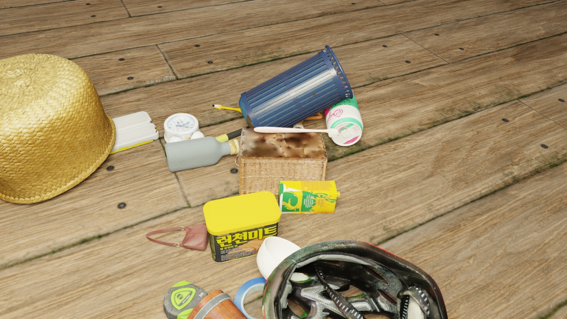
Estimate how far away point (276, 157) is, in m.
0.82
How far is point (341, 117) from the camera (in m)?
1.00
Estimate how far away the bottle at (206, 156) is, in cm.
92.2
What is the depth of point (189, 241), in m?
0.76
